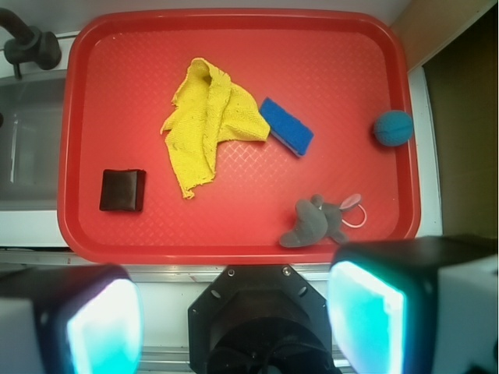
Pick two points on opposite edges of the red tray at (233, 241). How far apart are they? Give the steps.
True span ~ 36.1 cm
Edge pixels: (61, 137), (373, 137)
Span in pixels = 373 - 61 = 312 px
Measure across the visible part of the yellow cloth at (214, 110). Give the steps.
True span ~ 10.6 cm
Edge pixels: (167, 148), (244, 88)
Span in pixels = sqrt((244 - 167)**2 + (148 - 88)**2) = 98 px
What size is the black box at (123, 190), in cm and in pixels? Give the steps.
True span ~ 4.4 cm
Edge pixels: (101, 189), (144, 191)
Span in pixels = sqrt((144 - 101)**2 + (191 - 189)**2) = 43 px
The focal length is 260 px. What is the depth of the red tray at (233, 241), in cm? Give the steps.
Distance = focal length * true span / span in pixels = 260 * 36.1 / 312 = 30.1 cm
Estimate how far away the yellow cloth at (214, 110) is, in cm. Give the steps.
Distance = focal length * true span / span in pixels = 260 * 10.6 / 98 = 28.1 cm
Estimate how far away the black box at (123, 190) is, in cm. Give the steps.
Distance = focal length * true span / span in pixels = 260 * 4.4 / 43 = 26.6 cm
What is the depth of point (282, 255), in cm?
27.3
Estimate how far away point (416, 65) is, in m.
0.285
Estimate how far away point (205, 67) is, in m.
0.272
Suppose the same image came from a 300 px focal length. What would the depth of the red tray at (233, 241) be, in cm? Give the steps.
Distance = focal length * true span / span in pixels = 300 * 36.1 / 312 = 34.7 cm
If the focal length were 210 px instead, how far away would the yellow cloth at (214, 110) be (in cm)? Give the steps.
Distance = focal length * true span / span in pixels = 210 * 10.6 / 98 = 22.7 cm
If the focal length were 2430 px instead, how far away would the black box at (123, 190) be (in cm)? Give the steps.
Distance = focal length * true span / span in pixels = 2430 * 4.4 / 43 = 248.7 cm
